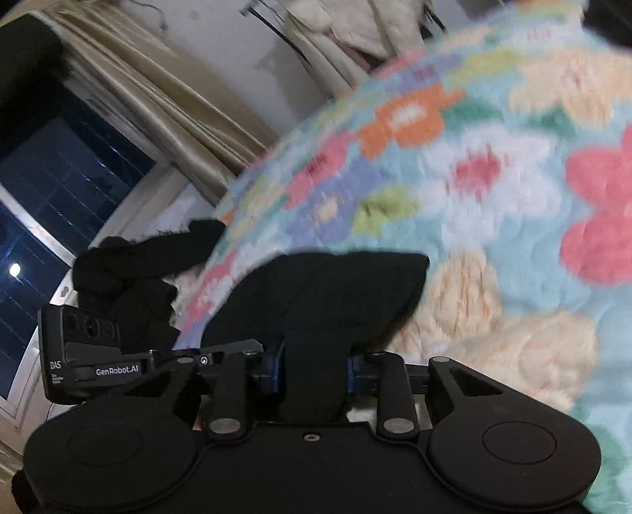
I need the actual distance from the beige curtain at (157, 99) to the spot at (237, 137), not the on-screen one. 41.7 centimetres
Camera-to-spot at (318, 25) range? 68.9 centimetres
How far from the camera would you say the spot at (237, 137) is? 121.1 centimetres
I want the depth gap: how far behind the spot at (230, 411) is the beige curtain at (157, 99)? 90.9 centimetres
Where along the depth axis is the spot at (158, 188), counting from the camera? 116.1 centimetres
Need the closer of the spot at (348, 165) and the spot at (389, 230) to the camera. the spot at (389, 230)
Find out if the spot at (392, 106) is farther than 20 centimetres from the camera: yes
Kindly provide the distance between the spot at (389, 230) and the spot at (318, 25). 88.4 centimetres
